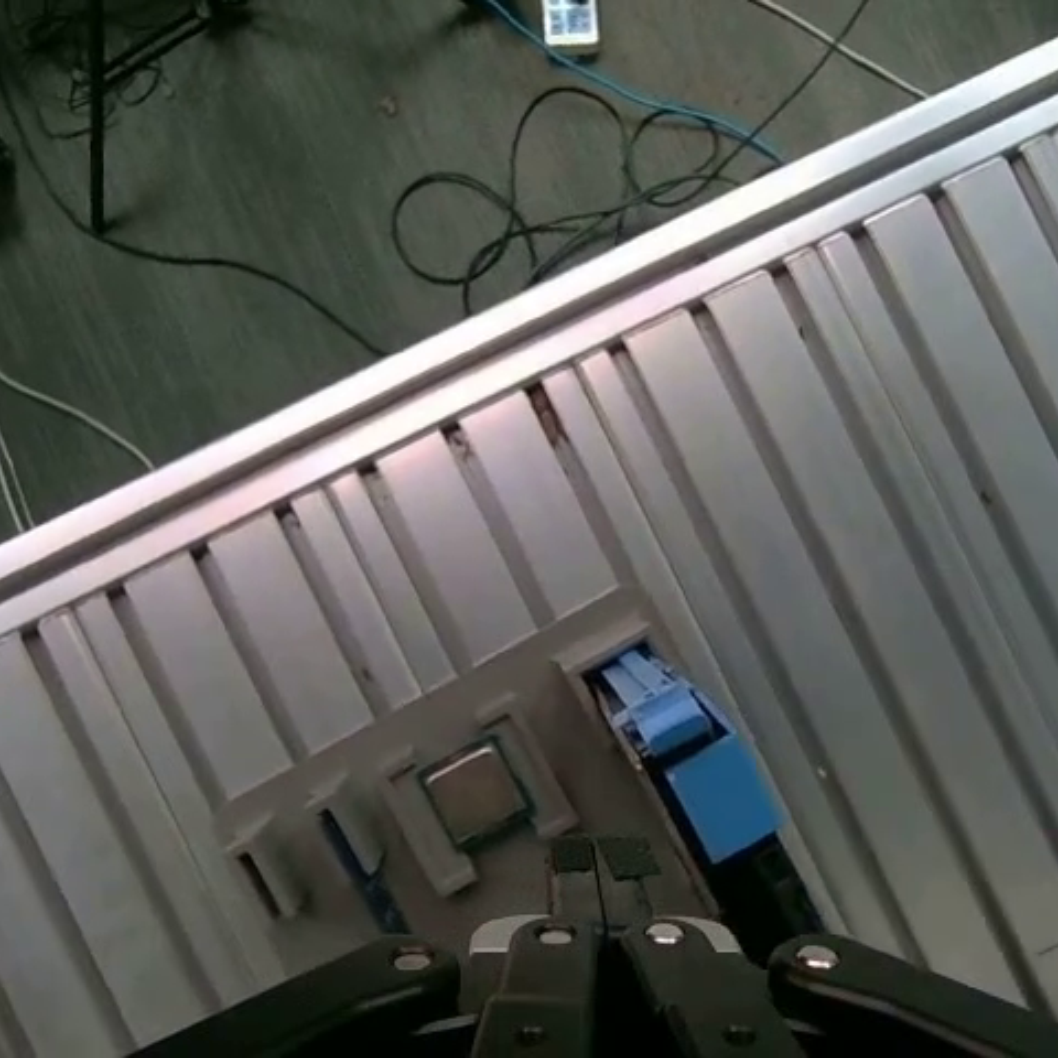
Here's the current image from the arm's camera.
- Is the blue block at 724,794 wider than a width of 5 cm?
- No
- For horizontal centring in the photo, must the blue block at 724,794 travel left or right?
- Left
